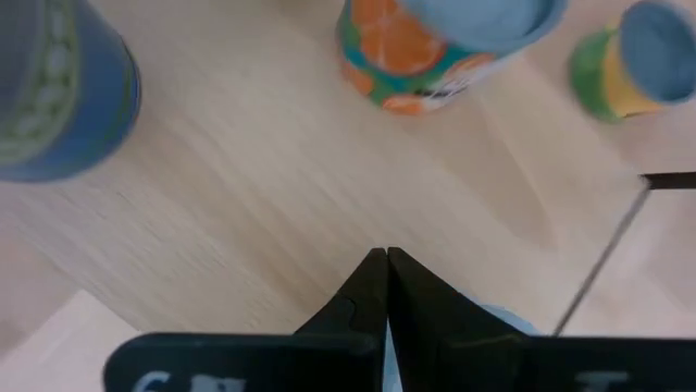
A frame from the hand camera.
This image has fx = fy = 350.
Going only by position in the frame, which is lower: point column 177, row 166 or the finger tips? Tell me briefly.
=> The finger tips are lower in the frame.
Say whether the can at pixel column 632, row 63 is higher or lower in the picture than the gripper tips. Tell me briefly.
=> In the picture, the can at pixel column 632, row 63 appears higher than the gripper tips.
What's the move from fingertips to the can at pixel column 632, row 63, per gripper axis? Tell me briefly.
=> Approximately 0.156 metres right, 0.061 metres up and 0.125 metres forward.
